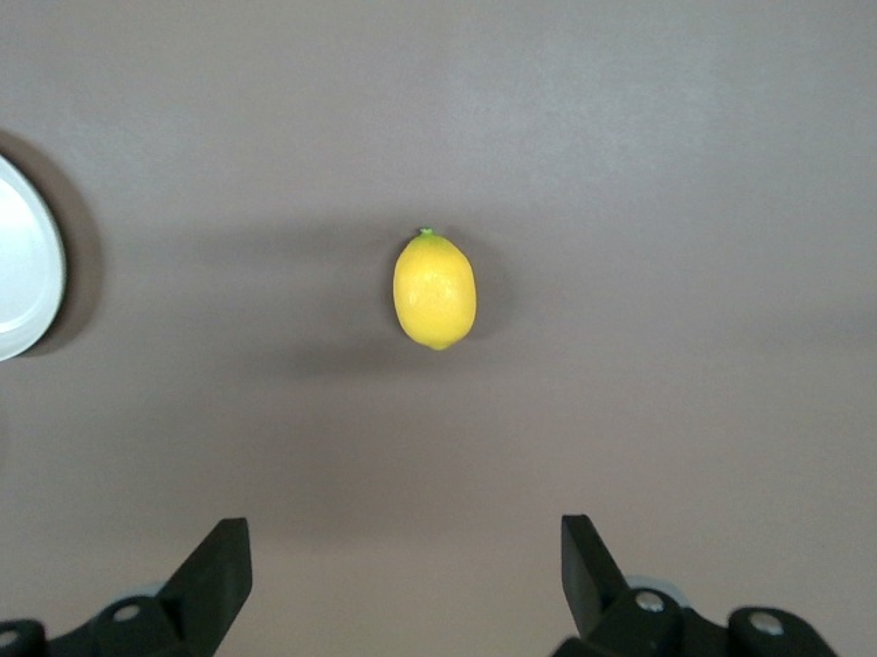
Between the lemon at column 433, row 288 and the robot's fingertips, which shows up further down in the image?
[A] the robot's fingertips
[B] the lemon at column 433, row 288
A
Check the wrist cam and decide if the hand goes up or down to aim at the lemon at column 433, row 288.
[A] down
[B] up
B
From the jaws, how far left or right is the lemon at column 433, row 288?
right: 0.7 cm
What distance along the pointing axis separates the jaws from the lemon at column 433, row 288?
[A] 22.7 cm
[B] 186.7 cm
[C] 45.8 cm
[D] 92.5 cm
A
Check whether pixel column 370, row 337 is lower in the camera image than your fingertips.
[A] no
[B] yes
A
